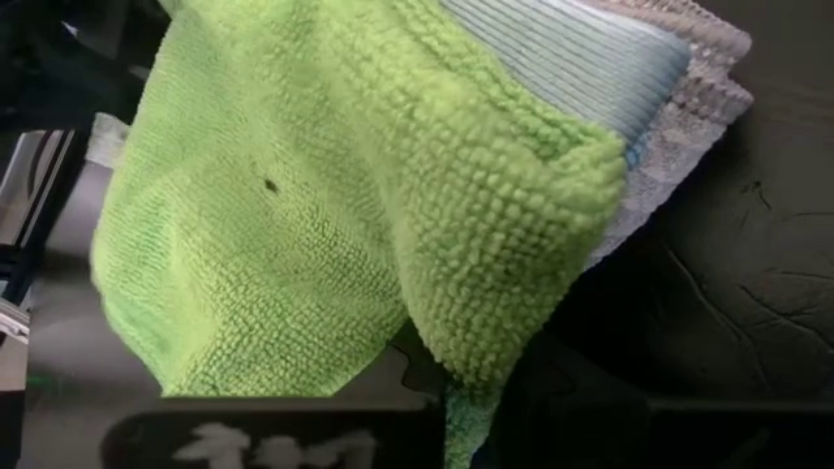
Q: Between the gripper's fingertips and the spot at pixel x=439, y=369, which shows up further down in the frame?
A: The spot at pixel x=439, y=369.
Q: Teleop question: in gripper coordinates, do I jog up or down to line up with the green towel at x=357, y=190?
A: Up.
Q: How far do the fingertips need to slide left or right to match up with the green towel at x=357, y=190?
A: Left by 2.6 centimeters.
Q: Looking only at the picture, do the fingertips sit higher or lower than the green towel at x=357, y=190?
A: Lower.
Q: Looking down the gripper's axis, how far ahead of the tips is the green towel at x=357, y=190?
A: 0.6 centimeters.
